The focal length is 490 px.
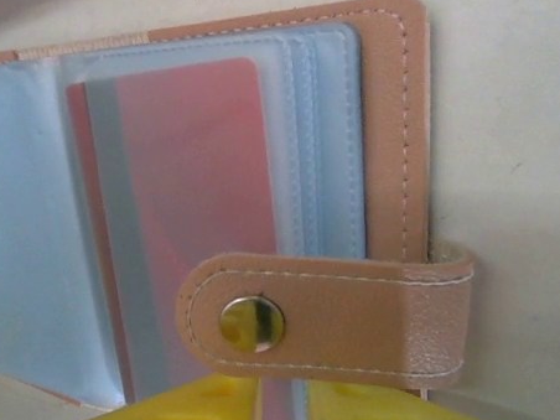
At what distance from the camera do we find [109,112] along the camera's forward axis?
0.348 ft

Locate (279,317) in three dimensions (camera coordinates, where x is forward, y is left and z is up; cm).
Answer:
(7.0, 0.0, -1.6)

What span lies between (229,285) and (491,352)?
50mm

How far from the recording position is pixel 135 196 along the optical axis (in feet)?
0.353

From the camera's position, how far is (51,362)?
0.458ft

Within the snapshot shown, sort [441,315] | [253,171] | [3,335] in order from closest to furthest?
1. [441,315]
2. [253,171]
3. [3,335]

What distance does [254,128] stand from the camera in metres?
0.086

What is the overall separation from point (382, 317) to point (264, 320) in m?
0.017

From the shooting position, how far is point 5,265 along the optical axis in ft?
0.446

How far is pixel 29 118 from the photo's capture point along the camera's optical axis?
0.382 ft

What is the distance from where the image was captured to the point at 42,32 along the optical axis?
0.402 ft

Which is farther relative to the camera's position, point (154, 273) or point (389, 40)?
point (154, 273)

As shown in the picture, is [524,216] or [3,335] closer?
[524,216]

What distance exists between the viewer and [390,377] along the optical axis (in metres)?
0.070

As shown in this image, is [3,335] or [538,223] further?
[3,335]

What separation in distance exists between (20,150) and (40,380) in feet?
0.231

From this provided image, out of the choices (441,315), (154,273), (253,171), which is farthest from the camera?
(154,273)

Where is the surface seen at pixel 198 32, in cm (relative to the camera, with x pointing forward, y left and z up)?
(9.9, 1.6, 3.6)

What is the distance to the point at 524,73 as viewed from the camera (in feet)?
0.242

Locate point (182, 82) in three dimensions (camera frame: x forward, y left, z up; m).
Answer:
(0.094, 0.019, 0.025)

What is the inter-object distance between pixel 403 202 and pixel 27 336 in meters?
0.118

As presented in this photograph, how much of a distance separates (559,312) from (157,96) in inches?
3.27

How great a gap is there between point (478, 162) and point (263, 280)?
0.133 feet
